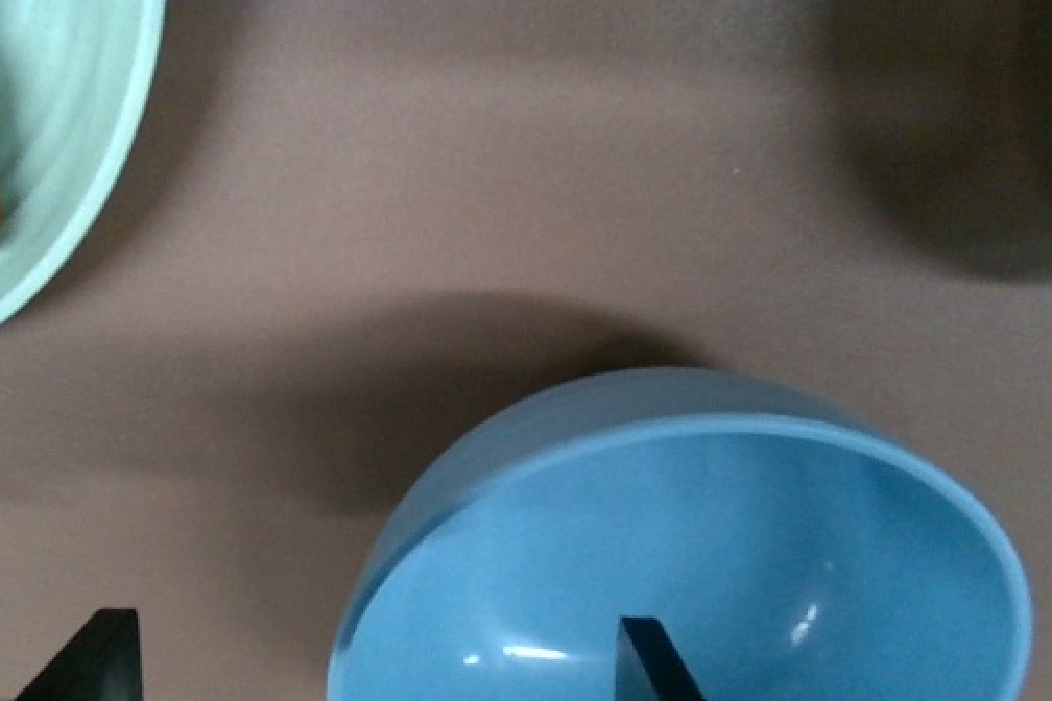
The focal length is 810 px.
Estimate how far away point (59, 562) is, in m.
0.217
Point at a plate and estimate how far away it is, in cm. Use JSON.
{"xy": [69, 92], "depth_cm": 14.9}
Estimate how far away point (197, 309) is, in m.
0.183
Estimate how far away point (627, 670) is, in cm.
14.1
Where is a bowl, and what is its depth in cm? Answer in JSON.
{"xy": [756, 553], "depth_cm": 19.9}
